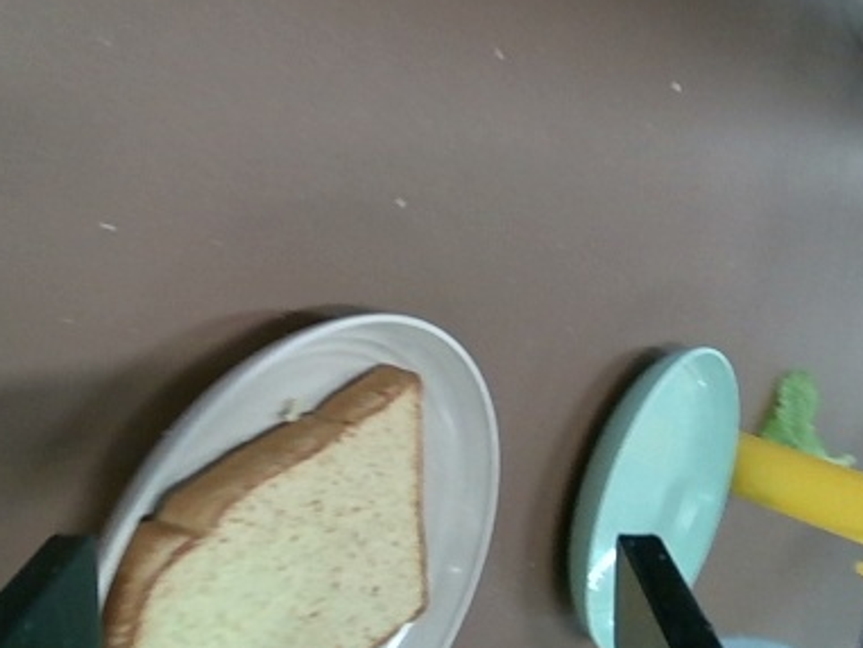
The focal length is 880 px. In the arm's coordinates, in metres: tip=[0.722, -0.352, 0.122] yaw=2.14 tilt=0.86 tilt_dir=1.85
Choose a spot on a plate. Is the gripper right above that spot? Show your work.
Plate: at (288, 379)
Spot straight below the gripper: (47, 362)
Error right in the picture ≈ 0.074 m
Error up in the picture ≈ -0.032 m
Picture right, in the arm's axes = (cos(yaw), sin(yaw)) = (cos(2.14), sin(2.14)) = (-0.539, 0.842)
Picture up, in the arm's axes = (-sin(yaw), cos(yaw)) = (-0.842, -0.539)
Move = error right · picture right + error up · picture up = 0.074 · (-0.539, 0.842) + (-0.032) · (-0.842, -0.539) = (-0.013, 0.080) m
New position = tip + move = (0.722, -0.352) + (-0.013, 0.080) = (0.709, -0.272) m
Distance to move = √((-0.013)² + 0.080²) = 0.081 m
Lined up (within 0.02 m)? 0.081 ≥ 0.02, so no
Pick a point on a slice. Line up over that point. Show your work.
Slice: at (279, 563)
Spot straight below the gripper: (47, 362)
Error right in the picture ≈ 0.056 m
Error up in the picture ≈ -0.089 m
Picture right, in the arm's axes = (cos(yaw), sin(yaw)) = (cos(2.14), sin(2.14)) = (-0.539, 0.842)
Picture up, in the arm's axes = (-sin(yaw), cos(yaw)) = (-0.842, -0.539)
Move = error right · picture right + error up · picture up = 0.056 · (-0.539, 0.842) + (-0.089) · (-0.842, -0.539) = (0.045, 0.095) m
New position = tip + move = (0.722, -0.352) + (0.045, 0.095) = (0.767, -0.257) m
Distance to move = √(0.045² + 0.095²) = 0.105 m
Lined up already (within 0.02 m)? 0.105 ≥ 0.02, so no
